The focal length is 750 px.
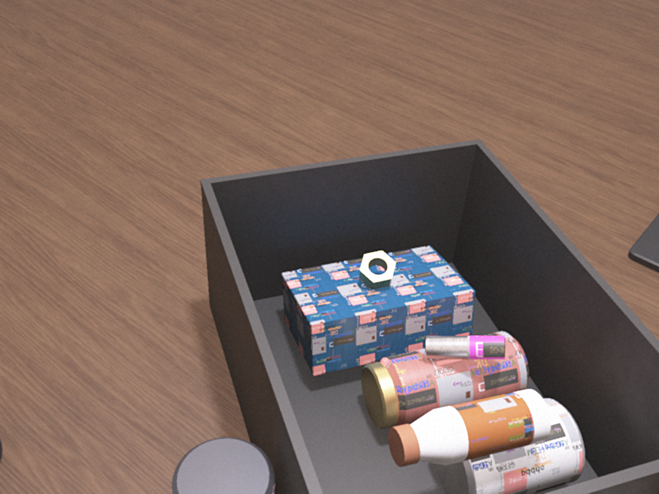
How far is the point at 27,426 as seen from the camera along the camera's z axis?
69.2cm

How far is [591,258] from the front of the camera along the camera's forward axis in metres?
0.92

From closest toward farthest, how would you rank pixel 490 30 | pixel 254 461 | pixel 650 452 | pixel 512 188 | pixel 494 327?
1. pixel 254 461
2. pixel 650 452
3. pixel 512 188
4. pixel 494 327
5. pixel 490 30

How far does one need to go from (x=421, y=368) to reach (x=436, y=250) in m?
0.22

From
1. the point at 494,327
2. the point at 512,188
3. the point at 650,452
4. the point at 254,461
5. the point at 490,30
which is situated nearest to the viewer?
the point at 254,461

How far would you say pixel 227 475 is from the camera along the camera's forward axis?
540mm

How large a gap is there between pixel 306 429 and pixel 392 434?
0.15 metres

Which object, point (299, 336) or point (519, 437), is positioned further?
point (299, 336)

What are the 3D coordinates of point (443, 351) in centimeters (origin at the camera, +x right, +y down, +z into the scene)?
(10.3, 9.5, 67.4)

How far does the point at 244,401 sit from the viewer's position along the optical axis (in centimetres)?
68.4

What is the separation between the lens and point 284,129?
1.11 metres

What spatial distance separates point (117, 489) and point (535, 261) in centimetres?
43.5

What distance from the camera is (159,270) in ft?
2.83

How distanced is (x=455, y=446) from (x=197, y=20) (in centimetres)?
106.3

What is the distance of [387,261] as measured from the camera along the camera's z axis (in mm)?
746

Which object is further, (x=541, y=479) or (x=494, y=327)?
(x=494, y=327)

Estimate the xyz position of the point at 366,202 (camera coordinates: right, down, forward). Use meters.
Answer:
(0.040, -0.047, 0.791)

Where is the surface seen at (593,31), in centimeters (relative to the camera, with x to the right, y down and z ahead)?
(51.0, -41.6, 144.4)

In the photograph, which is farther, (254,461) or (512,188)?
(512,188)

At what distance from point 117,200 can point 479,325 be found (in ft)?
1.58

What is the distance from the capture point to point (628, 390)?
2.018 ft

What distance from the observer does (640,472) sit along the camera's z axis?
1.607ft

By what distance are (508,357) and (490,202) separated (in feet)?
0.56
